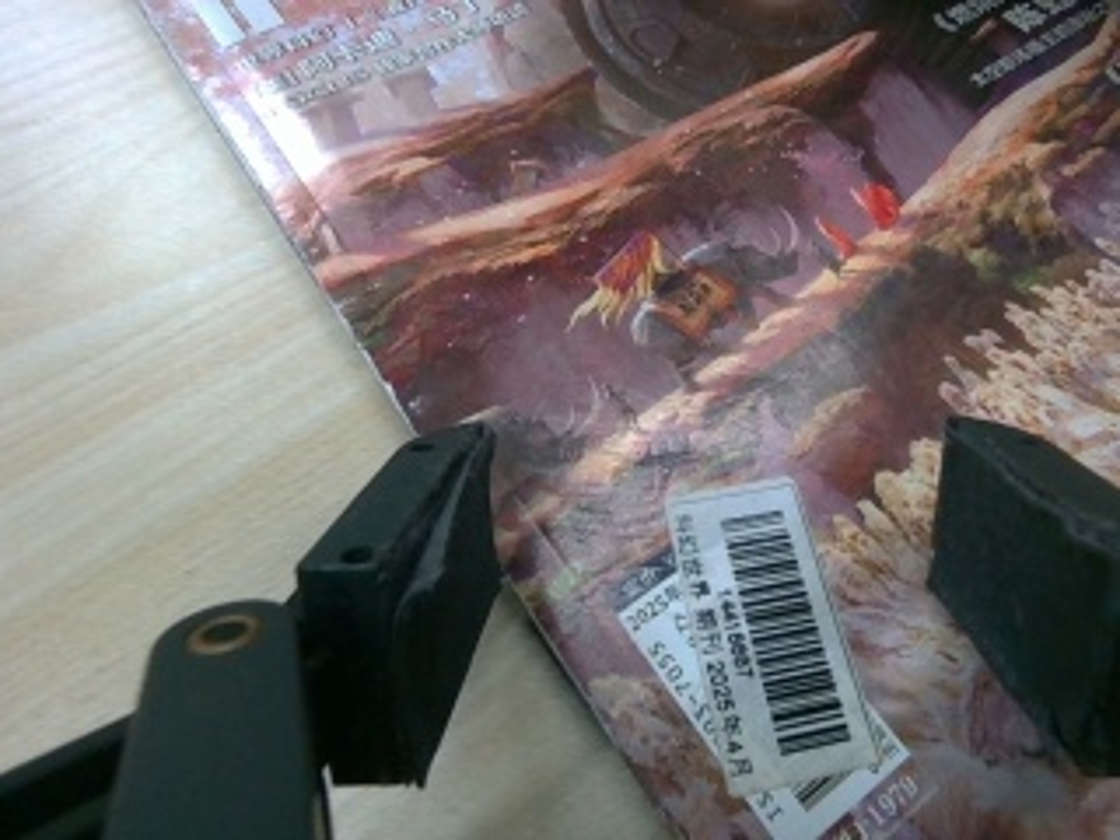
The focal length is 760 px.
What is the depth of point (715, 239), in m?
0.128
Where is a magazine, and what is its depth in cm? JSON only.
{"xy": [712, 236], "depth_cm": 12.9}
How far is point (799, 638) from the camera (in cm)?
9.0
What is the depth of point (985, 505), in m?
0.083
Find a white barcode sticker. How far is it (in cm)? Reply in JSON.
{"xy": [778, 684], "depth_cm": 8.8}
